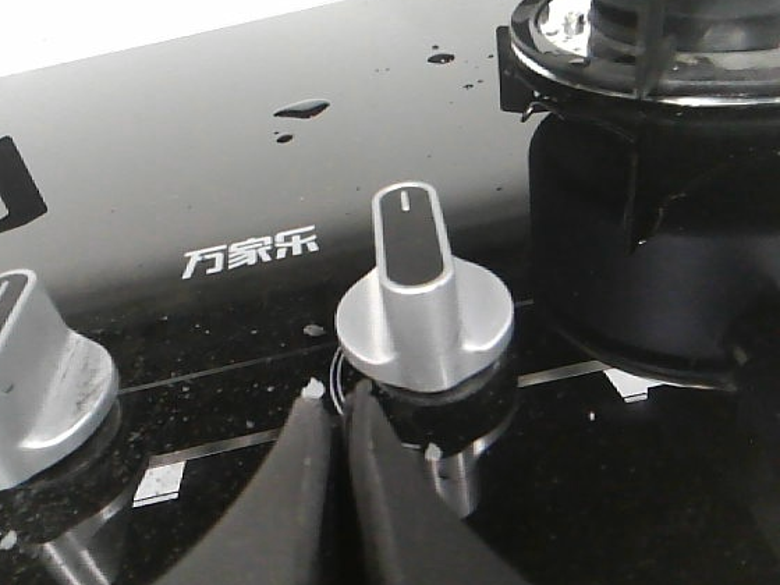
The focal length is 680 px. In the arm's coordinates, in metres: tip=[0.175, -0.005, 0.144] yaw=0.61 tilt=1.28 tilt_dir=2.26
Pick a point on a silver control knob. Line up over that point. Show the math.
Silver control knob: at (14, 390)
Spot straight below the gripper: (374, 561)
Gap right in the picture ≈ -0.074 m
Gap up in the picture ≈ 0.032 m
Picture right, in the arm's axes = (cos(yaw), sin(yaw)) = (cos(0.61), sin(0.61)) = (0.820, 0.573)
Picture up, in the arm's axes = (-sin(yaw), cos(yaw)) = (-0.573, 0.820)
Move = gap right · picture right + gap up · picture up = -0.074 · (0.820, 0.573) + 0.032 · (-0.573, 0.820) = (-0.079, -0.016) m
Goal = tip + move = (0.175, -0.005) + (-0.079, -0.016) = (0.096, -0.021) m
Length of the move = √((-0.079)² + (-0.016)²) = 0.081 m
Already lined up (within 0.02 m)? 0.081 ≥ 0.02, so no
